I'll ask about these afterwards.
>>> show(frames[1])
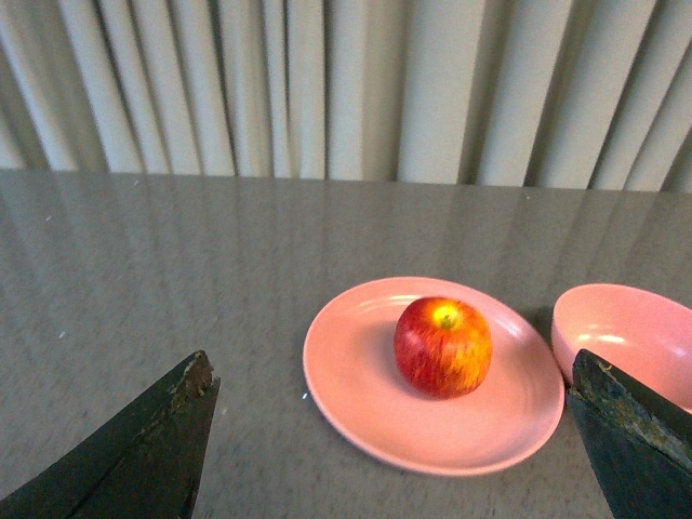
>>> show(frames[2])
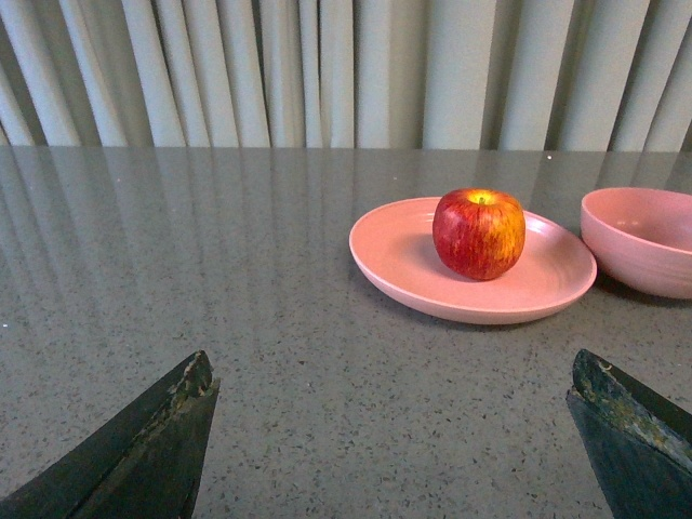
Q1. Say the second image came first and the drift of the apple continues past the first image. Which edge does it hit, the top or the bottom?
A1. The bottom

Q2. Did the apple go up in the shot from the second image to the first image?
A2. No

